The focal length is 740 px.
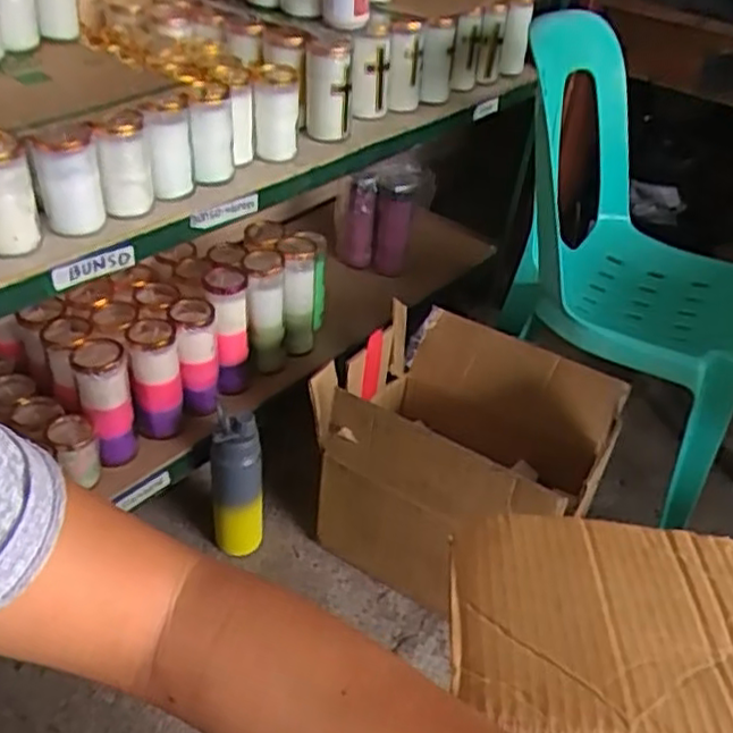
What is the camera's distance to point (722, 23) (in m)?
1.457

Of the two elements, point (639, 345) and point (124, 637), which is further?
point (639, 345)

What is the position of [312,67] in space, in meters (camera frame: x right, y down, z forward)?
(-0.085, -0.470, 1.171)

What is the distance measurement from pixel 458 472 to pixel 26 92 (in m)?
0.729

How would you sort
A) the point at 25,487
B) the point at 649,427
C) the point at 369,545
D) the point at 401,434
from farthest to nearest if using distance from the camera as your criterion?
the point at 649,427 → the point at 369,545 → the point at 401,434 → the point at 25,487

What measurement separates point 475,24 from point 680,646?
1.392 meters

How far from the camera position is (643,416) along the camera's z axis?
153.7cm

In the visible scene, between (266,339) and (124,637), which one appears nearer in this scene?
(124,637)

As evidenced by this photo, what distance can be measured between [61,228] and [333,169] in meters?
0.425

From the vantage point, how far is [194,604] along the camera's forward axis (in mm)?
339

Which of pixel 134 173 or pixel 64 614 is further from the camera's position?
pixel 134 173

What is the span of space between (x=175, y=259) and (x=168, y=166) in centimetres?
42.1

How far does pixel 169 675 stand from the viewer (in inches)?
13.18

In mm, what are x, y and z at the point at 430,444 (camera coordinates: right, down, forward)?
(88, 107, 1024)

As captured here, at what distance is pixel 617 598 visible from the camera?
1.350 feet

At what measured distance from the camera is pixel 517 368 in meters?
1.312

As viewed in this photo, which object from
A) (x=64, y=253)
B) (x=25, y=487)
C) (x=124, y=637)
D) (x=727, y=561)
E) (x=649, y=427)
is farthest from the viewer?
(x=649, y=427)

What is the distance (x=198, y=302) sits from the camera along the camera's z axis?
1213 millimetres

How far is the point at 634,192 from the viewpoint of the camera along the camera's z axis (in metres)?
1.770

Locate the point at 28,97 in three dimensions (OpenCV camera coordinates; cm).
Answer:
(-40.3, -32.2, 88.9)

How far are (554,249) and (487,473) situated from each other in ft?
1.414

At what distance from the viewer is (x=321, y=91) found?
3.884 feet

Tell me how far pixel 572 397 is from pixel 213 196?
26.62 inches
